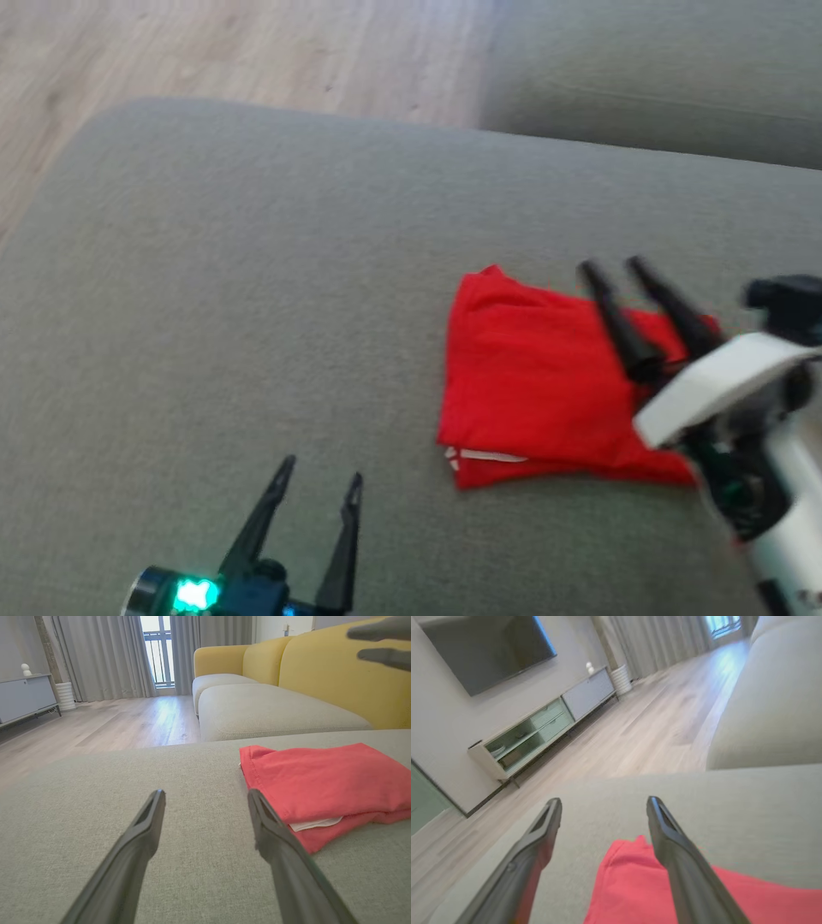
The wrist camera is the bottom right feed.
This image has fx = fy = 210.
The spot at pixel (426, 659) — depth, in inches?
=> The depth is 67.3 inches.
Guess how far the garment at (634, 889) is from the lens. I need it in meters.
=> The depth is 0.190 meters.
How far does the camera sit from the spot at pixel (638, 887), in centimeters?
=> About 19.1 centimeters.
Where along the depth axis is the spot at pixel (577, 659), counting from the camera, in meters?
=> 3.002 meters, roughly.
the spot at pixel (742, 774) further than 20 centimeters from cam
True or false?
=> True.
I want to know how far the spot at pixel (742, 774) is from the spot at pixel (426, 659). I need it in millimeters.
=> Just about 2486 millimeters.
